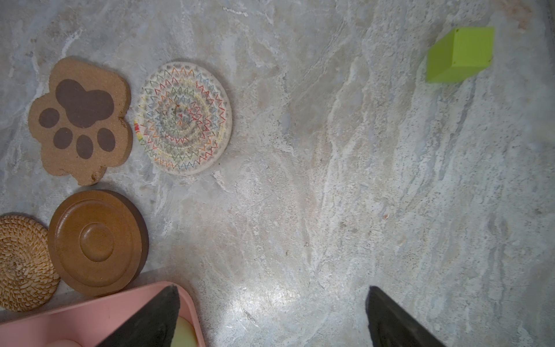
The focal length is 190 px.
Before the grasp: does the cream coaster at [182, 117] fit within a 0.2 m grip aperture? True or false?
True
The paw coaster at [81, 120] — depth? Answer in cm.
21.6 cm
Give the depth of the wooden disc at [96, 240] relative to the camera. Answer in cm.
22.3 cm
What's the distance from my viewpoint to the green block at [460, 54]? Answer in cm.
16.2 cm
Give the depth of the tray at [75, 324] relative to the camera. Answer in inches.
9.0 in
